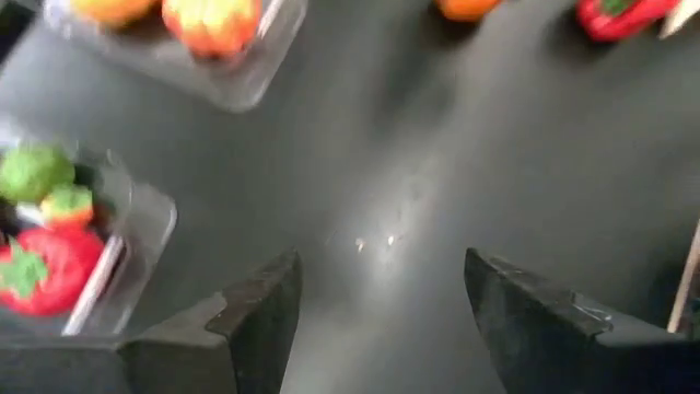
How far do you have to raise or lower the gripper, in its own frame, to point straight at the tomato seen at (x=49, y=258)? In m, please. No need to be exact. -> down: 0.07
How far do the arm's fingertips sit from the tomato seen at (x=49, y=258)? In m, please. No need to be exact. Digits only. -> 0.27
